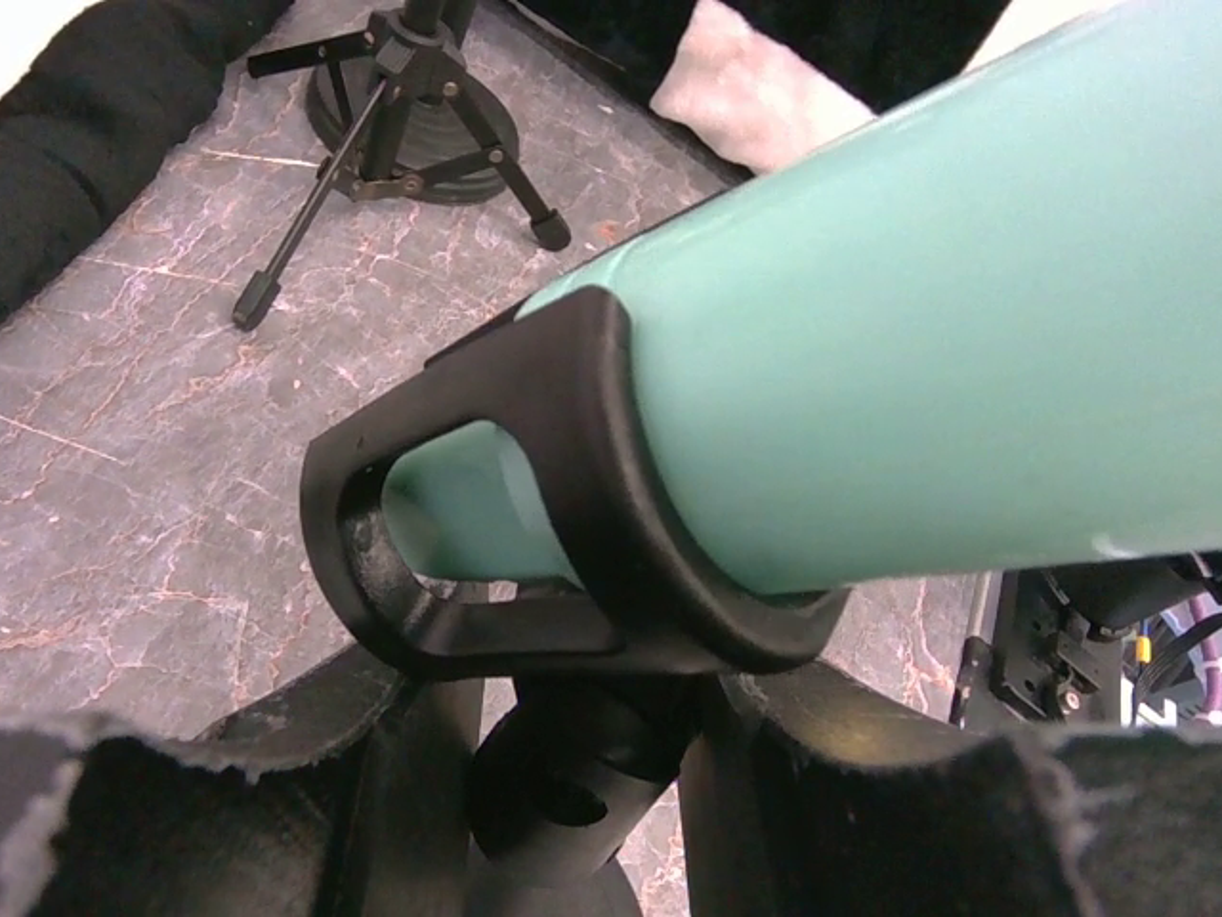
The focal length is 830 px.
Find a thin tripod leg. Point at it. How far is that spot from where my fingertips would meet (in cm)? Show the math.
Where the fingertips would meet: pixel (577, 564), depth ≈ 14.9 cm
Thin tripod leg: pixel (262, 287), depth ≈ 30.3 cm
Ahead = object depth - fingertip depth = 30.3 - 14.9 = 15.4 cm
Right of the fingertips ≈ -11.8 cm
Down from the fingertips ≈ -8.2 cm
Distance = √(ahead² + right² + down²) = √(15.4² + (-11.8)² + (-8.2)²) = 21.1 cm
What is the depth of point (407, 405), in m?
0.09
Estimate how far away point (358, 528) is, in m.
0.09
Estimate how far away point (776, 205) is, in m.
0.06
